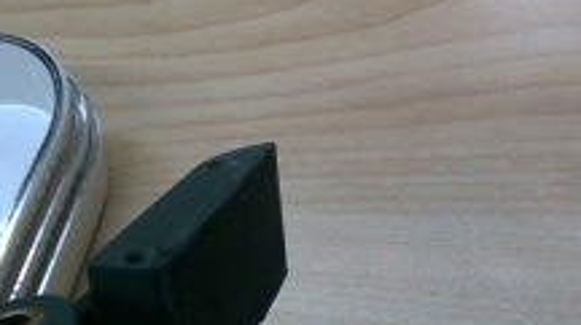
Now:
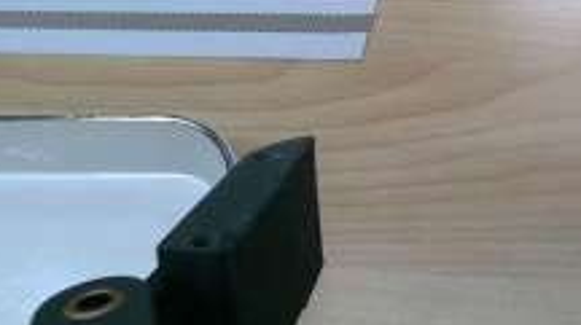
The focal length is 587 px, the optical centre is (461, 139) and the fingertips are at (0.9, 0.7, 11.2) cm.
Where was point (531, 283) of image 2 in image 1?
[425, 220]
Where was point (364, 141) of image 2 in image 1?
[250, 67]
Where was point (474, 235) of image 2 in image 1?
[366, 168]
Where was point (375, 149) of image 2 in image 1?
[261, 75]
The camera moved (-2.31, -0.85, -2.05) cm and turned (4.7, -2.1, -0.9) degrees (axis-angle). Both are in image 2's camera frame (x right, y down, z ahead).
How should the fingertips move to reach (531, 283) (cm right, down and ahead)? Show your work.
In image 1: (425, 220)
Lens distortion: small
Corrected for the turn = (425, 220) rotated by (-4.7, 2.1, 0.9) degrees = (445, 269)
Parallax in x = 445 − 531 = -86 px
Pixels from centre = 445 − 461 = -16 px
Depth = (focal length × move right − pixels from centre × move ahead) ÷ parallax = (587 × (-2.31) − (-16) × (-2.05)) ÷ (-86) = (-1355.97 − 32.8) ÷ (-86) = -1388.77 ÷ (-86) = 16.1 cm
Right of the camera = (x − centre x) × depth ÷ focal length = (531 − 461) × 16.1 ÷ 587 = 1.9 cm
Down from the camera = (y − centre y) × depth ÷ focal length = (283 − 139) × 16.1 ÷ 587 = 3.9 cm
Offset = (right, down, depth) − fingertips = (1.9, 3.9, 16.1) − (0.9, 0.7, 11.2) = (1.0, 3.2, 4.9) cm
Between the fingers? no
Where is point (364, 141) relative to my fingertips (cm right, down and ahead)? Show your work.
In image 1: (250, 67)
Lens distortion: small
Corrected for the turn = (250, 67) rotated by (-4.7, 2.1, 0.9) degrees = (276, 113)
Parallax in x = 276 − 364 = -88 px
Pixels from centre = 276 − 461 = -185 px
Depth = (focal length × move right − pixels from centre × move ahead) ÷ parallax = (587 × (-2.31) − (-185) × (-2.05)) ÷ (-88) = (-1355.97 − 379.25) ÷ (-88) = -1735.22 ÷ (-88) = 19.7 cm
Right of the camera = (x − centre x) × depth ÷ focal length = (364 − 461) × 19.7 ÷ 587 = -3.3 cm
Down from the camera = (y − centre y) × depth ÷ focal length = (141 − 139) × 19.7 ÷ 587 = 0.1 cm
Offset = (right, down, depth) − fingertips = (-3.3, 0.1, 19.7) − (0.9, 0.7, 11.2) = (-4.2, -0.6, 8.5) cm
Between the fingers? no
